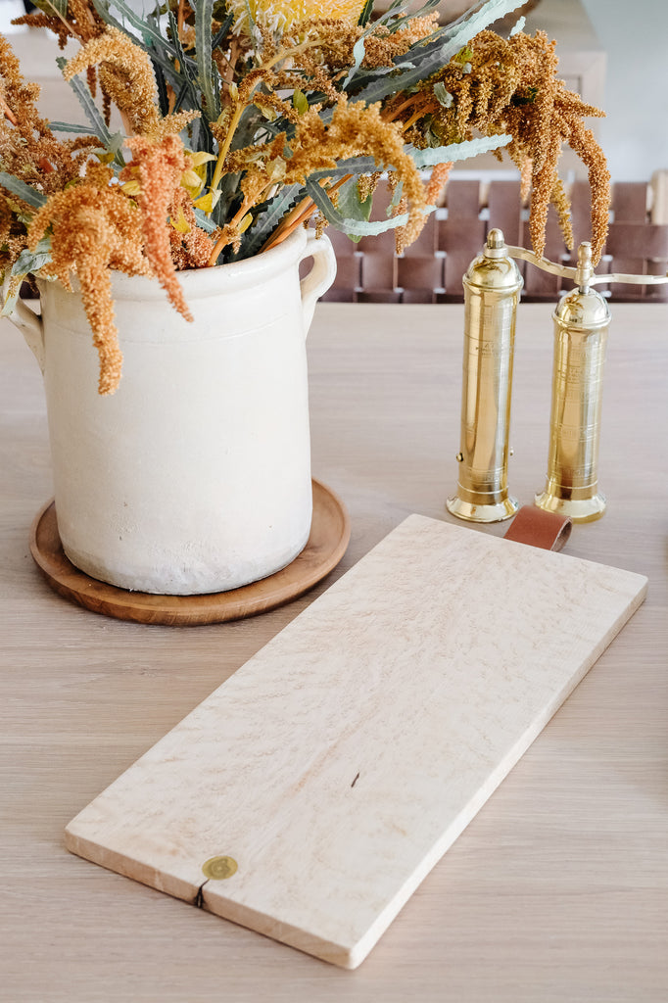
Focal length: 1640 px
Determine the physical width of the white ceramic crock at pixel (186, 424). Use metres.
0.20 metres or so.

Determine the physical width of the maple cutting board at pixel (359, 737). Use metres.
0.18 metres or so.

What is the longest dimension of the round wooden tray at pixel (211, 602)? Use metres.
That's around 0.22 metres.

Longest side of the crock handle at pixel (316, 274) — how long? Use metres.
Around 0.08 metres, longest side.

